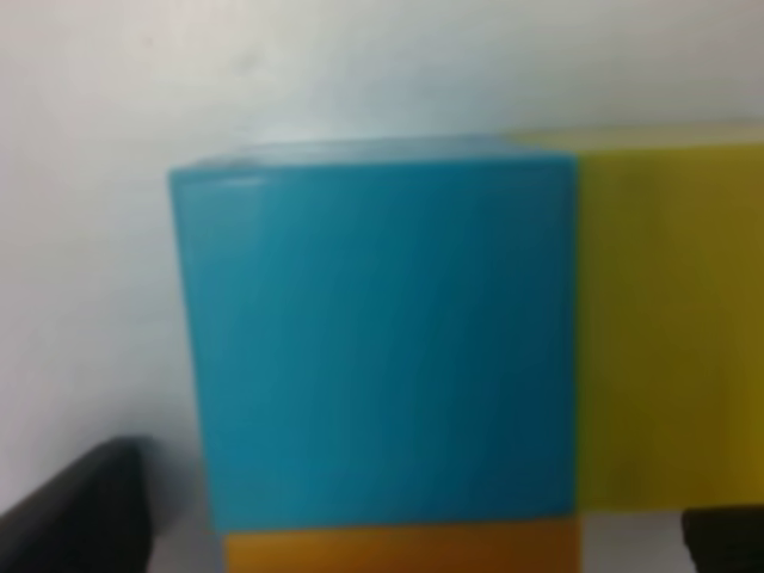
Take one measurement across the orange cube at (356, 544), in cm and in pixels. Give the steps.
Physical size ≈ 3.9 cm
Edges: (226, 544), (579, 544)
Size in the image = 579 - 226 = 353 px
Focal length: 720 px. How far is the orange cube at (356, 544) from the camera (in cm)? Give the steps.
Distance from the camera = focal length × physical size / size in the image = 720 × 3.9 / 353 = 8.0 cm
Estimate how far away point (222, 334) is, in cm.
7.0
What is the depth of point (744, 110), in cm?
11.2
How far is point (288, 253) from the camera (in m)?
0.068
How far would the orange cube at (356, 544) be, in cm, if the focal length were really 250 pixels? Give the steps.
Distance from the camera = focal length × physical size / size in the image = 250 × 3.9 / 353 = 2.8 cm
